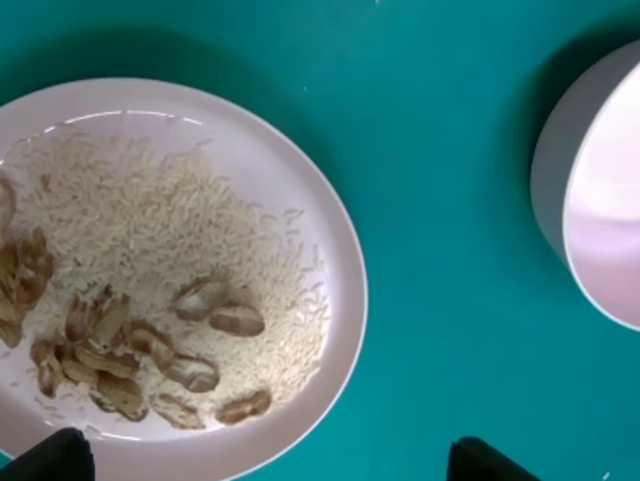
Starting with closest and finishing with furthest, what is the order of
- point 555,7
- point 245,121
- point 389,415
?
point 245,121
point 555,7
point 389,415

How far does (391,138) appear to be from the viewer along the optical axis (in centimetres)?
22.9

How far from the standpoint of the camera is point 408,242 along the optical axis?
247 mm

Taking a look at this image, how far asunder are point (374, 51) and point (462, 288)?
11.2cm

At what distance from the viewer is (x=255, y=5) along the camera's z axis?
0.668 feet

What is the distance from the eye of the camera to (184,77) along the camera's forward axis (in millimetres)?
208

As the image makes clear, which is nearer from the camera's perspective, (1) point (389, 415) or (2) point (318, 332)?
(2) point (318, 332)

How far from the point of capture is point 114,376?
231mm

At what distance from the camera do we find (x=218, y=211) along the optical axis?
0.219 m

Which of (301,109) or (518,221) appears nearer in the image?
(301,109)

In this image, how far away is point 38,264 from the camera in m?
0.210

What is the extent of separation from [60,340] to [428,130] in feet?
0.580

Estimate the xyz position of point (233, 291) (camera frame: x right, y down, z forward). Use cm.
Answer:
(-3.6, 2.1, 22.8)

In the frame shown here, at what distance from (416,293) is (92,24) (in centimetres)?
17.4

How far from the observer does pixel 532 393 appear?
0.287 m

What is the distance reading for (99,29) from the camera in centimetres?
19.7

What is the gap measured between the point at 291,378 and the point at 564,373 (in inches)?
5.52

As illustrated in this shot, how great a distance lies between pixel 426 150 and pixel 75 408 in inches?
7.64

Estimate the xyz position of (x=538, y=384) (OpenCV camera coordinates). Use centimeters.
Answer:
(11.0, 7.3, 28.6)

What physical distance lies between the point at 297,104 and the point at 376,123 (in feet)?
0.107

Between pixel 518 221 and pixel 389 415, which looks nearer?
pixel 518 221

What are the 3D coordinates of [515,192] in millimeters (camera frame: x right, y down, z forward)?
(83, -20, 247)

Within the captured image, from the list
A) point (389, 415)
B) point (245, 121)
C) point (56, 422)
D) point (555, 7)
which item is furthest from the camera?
point (389, 415)
